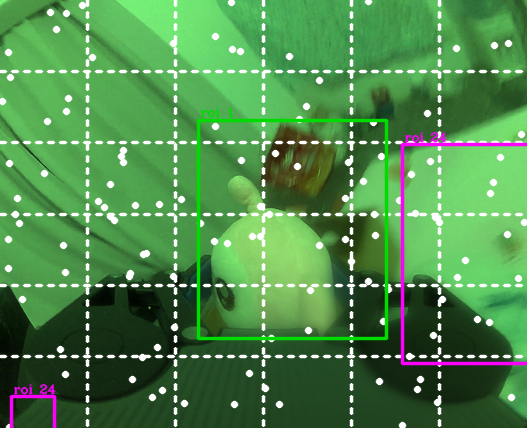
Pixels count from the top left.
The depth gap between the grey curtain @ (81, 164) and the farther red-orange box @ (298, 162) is 42.2 centimetres.
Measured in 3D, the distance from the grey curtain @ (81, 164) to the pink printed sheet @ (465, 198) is 151.5 centimetres.
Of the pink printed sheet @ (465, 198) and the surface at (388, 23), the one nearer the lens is the pink printed sheet @ (465, 198).
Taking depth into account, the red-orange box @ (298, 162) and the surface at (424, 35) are 113.1 centimetres apart.
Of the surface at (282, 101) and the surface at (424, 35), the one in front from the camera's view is the surface at (424, 35).
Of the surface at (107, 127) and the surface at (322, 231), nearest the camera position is the surface at (322, 231).
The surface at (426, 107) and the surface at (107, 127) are 187.7 centimetres apart.
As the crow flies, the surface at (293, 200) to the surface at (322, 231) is 112.3 centimetres.
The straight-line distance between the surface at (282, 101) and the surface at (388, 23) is 92.3 centimetres.
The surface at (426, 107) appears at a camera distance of 121.7 centimetres.
